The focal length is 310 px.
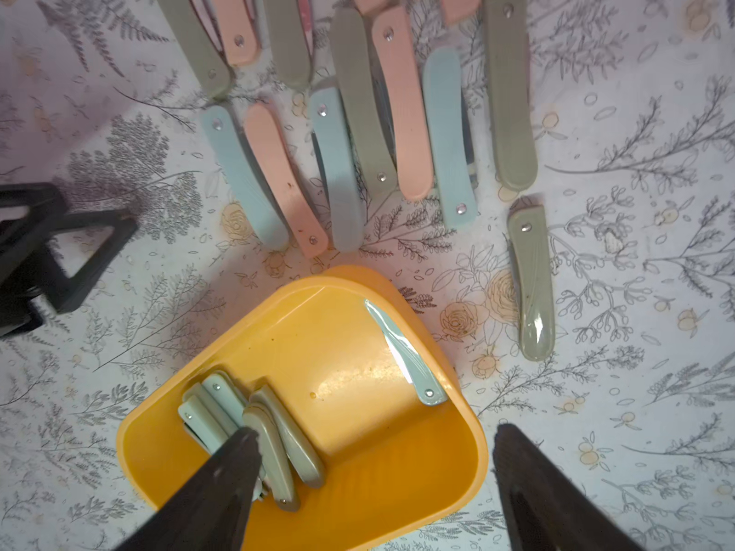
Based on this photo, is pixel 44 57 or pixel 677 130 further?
pixel 44 57

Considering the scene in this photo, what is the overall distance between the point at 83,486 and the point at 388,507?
1.218ft

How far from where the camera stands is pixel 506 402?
0.755 feet

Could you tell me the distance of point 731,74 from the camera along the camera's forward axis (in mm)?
155

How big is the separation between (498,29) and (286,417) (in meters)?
0.293

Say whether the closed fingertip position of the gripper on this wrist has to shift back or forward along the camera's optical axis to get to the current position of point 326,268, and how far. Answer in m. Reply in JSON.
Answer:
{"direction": "forward", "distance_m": 0.135}

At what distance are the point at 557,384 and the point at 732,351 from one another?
10.3cm

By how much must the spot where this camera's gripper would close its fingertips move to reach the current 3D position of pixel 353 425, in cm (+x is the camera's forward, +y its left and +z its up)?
(16.7, 1.4, -6.8)

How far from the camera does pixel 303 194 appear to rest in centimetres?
21.4

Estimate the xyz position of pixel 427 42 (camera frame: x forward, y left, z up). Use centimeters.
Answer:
(18.3, -3.6, 12.9)

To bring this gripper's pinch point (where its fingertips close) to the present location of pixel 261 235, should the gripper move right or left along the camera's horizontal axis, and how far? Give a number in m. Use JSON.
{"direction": "left", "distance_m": 0.080}

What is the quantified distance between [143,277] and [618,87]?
0.353 meters

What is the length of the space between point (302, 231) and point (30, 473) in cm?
44.9

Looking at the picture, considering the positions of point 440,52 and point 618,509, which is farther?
point 618,509

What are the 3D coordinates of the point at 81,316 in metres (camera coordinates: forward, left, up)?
(0.288, 0.262, -0.035)

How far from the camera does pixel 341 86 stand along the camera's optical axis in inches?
7.48

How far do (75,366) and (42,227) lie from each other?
0.196 meters

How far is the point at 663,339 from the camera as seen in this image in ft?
0.643

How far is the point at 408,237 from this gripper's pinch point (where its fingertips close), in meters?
0.142

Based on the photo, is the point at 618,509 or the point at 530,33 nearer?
the point at 530,33

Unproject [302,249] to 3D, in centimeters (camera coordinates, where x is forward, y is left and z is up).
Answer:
(22.2, 4.6, 1.8)

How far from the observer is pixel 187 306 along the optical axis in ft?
0.861

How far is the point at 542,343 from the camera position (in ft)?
0.662

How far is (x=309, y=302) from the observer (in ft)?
0.786

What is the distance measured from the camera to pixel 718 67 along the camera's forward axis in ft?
0.509
